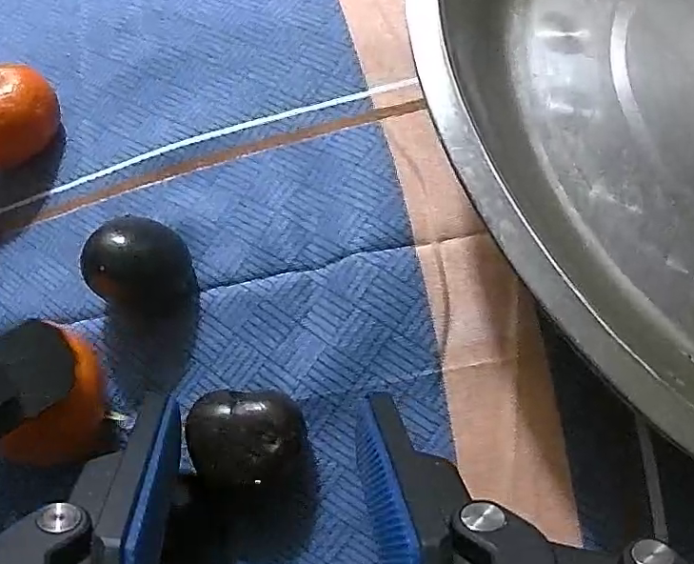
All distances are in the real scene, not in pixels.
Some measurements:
The direct distance between point <198, 49> and point <388, 203> works out to 83 mm.
The distance from the camera to point <278, 29> is 171 mm.
The image puts point <388, 203> at a depth of 150 mm.
Straight-line distance, point <373, 287> to point <4, 317>: 112 mm.
Relative to the camera, point <373, 287> sits at a depth of 144 mm.
The distance separating point <336, 285> and point <228, 222> is roughly 35 mm.
From the lens, point <4, 317> is about 157 mm away.
The depth of point <198, 49> is 173 mm.
